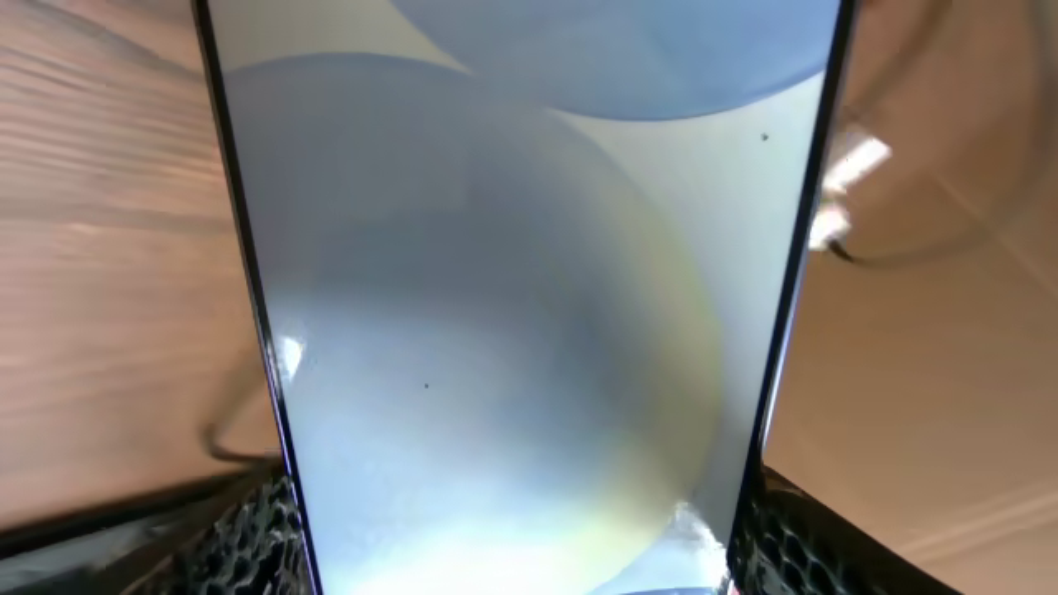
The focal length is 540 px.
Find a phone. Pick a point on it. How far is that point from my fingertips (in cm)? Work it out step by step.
Where the fingertips would meet: at (525, 488), depth ≈ 9.5 cm
Phone: at (513, 281), depth ≈ 7.7 cm
Forward = object depth - fingertip depth = 7.7 - 9.5 = -1.8 cm
Right of the fingertips ≈ -0.2 cm
Down from the fingertips ≈ -3.6 cm
Total distance = √(forward² + right² + down²) = √((-1.8)² + (-0.2)² + (-3.6)²) = 4.0 cm
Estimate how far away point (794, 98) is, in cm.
6.5
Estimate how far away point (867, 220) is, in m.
0.808
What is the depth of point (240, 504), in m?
0.073
